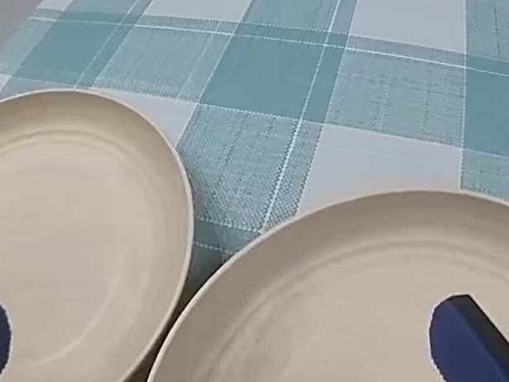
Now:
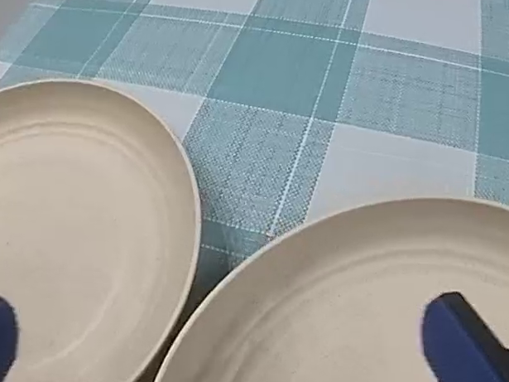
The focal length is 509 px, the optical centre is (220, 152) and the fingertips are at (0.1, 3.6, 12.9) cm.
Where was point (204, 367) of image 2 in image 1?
[202, 363]
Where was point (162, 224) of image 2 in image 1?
[157, 226]
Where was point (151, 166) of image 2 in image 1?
[146, 170]
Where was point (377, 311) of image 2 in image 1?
[369, 303]
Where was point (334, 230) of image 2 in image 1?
[322, 224]
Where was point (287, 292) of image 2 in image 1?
[278, 286]
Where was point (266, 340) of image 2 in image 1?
[260, 334]
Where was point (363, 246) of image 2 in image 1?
[352, 239]
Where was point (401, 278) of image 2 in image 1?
[390, 270]
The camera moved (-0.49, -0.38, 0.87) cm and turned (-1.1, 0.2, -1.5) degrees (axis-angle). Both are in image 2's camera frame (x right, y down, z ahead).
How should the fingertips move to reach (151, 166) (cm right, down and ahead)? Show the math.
In image 1: (146, 170)
Lens distortion: small
With the camera's turn undone = (146, 170) rotated by (1.1, -0.2, 1.5) degrees = (144, 158)
Parallax in y = 158 − 166 = -8 px, too small to triangulate
Estimated depth ≈ 24.8 cm
Right of the camera = (x − centre x) × depth / focal length = (151 − 220) × 24.8 / 509 = -3.4 cm
Down from the camera = (y − centre y) × depth / focal length = (166 − 152) × 24.8 / 509 = 0.7 cm
From the fingertips = (right, down, depth) − fingertips = (-3.4, 0.7, 24.8) − (0.1, 3.6, 12.9) = (-3.5, -2.9, 11.9) cm
If I closed now, would that point be between the fingertips? no
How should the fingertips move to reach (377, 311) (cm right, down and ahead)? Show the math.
In image 1: (369, 303)
Lens distortion: too large to triangulate
Estimated depth ≈ 18.6 cm
Right of the camera ≈ 6.2 cm
Down from the camera ≈ 6.3 cm
From the fingertips = (right, down, depth) − fingertips = (6.2, 6.3, 18.6) − (0.1, 3.6, 12.9) = (6.1, 2.7, 5.7) cm
If I closed now, would that point be between the fingertips? no
